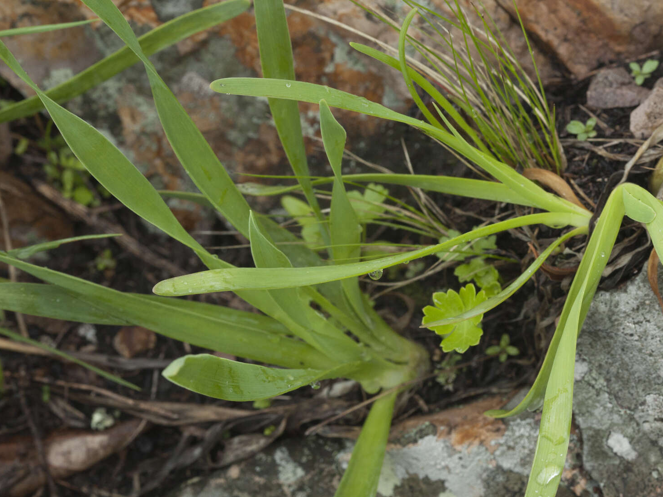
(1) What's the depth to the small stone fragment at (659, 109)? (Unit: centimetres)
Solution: about 27.3 centimeters
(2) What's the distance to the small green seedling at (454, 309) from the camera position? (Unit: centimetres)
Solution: about 26.3 centimeters
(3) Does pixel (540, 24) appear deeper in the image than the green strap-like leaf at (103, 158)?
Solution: yes
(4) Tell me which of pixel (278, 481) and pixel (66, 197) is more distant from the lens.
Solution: pixel (66, 197)
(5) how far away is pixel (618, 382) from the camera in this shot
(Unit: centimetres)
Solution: about 26.0 centimeters
